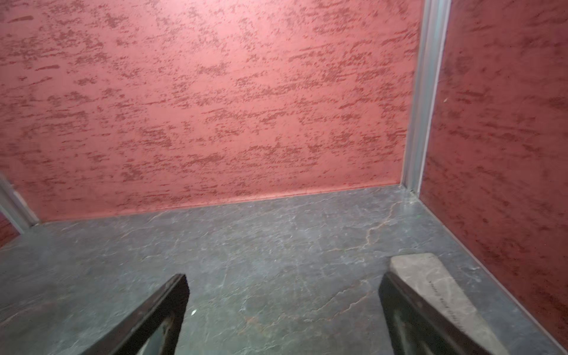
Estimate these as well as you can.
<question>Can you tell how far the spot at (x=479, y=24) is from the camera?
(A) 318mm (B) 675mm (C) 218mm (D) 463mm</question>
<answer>(A)</answer>
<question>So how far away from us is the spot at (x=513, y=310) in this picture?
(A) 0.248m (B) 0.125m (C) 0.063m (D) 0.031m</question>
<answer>(A)</answer>
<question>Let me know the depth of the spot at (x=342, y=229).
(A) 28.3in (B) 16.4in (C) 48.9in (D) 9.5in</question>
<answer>(B)</answer>
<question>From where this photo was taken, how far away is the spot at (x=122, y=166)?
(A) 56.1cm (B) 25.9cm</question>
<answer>(A)</answer>
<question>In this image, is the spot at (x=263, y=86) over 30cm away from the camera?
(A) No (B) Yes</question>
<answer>(B)</answer>
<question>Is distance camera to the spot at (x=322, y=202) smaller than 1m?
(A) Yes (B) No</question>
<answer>(A)</answer>
